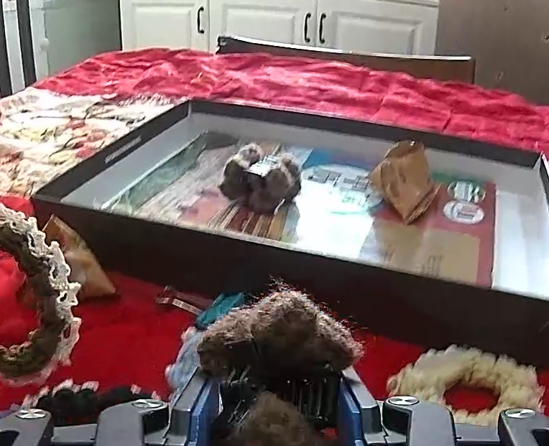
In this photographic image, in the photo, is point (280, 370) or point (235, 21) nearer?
point (280, 370)

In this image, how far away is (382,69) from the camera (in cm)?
88.9

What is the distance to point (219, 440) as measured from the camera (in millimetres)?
114

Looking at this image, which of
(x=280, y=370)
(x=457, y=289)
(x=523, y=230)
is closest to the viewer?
(x=280, y=370)

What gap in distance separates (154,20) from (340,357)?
89.76 inches

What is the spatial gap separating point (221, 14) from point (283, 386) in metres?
2.102

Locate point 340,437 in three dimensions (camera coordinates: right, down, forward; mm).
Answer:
(15, 49, 115)

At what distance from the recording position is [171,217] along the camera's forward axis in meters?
0.362

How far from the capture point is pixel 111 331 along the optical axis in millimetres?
268

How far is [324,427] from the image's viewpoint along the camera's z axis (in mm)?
120

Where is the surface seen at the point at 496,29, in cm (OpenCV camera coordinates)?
(61.9, -54.8, 134.7)

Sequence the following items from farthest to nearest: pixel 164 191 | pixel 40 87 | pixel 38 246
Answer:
pixel 40 87, pixel 164 191, pixel 38 246

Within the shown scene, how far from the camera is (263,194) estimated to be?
36.4 cm

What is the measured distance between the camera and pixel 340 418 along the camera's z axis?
11.6 centimetres

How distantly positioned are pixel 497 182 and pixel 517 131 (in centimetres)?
18.1

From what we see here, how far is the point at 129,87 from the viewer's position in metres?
0.667

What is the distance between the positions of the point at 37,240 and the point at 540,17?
4.831ft

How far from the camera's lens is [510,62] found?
136.9cm

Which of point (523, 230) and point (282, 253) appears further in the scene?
point (523, 230)

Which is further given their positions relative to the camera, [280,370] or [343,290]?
[343,290]

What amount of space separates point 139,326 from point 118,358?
2.6 centimetres

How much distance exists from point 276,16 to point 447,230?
1.788 m

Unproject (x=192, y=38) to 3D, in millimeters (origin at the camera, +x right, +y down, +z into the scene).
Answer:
(-341, -771, 2127)
